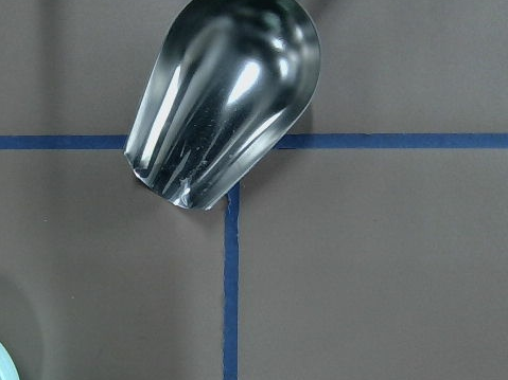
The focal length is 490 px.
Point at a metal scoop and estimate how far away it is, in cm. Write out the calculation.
Location: (223, 94)
Endpoints: (163, 45), (310, 101)
Size in the image = sqrt((310 - 163)^2 + (101 - 45)^2) = 157 px
True size: about 9.6 cm
Depth = focal length * true size / size in the image = 490 * 9.6 / 157 = 30.0 cm
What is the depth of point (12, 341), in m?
0.36
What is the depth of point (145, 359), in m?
0.35
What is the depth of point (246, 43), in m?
0.31
